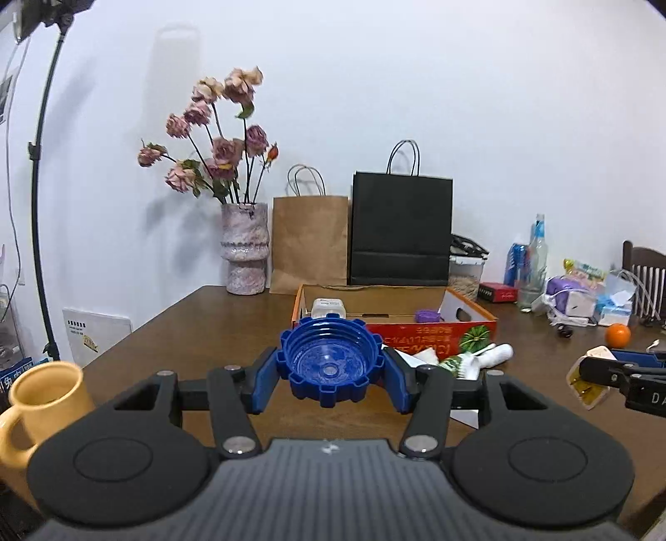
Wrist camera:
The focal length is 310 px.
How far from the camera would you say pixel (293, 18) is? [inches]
Somewhere near 28.1 in.
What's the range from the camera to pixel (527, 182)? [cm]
Pixel (527, 182) sits about 80.2 cm away.
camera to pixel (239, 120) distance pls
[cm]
80.1 cm or so.
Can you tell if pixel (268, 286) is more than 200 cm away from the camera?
no
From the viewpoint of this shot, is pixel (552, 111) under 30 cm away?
no
